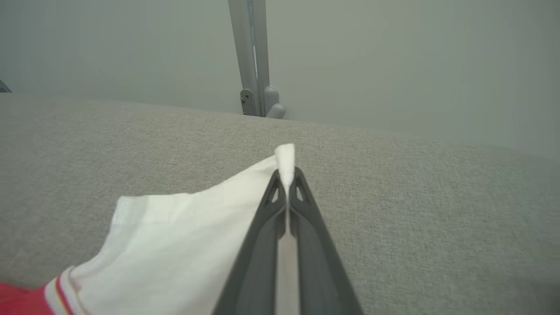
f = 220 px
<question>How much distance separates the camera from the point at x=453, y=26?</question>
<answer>38.3 centimeters</answer>
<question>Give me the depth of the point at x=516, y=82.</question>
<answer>42.7 centimeters</answer>
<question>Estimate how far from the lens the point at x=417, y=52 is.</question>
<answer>42.9 centimeters</answer>
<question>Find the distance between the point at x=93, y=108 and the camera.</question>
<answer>29.7 centimeters</answer>
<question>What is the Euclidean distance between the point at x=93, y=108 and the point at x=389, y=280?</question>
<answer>40.2 centimeters</answer>
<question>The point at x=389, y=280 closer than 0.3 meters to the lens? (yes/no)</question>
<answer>Yes</answer>
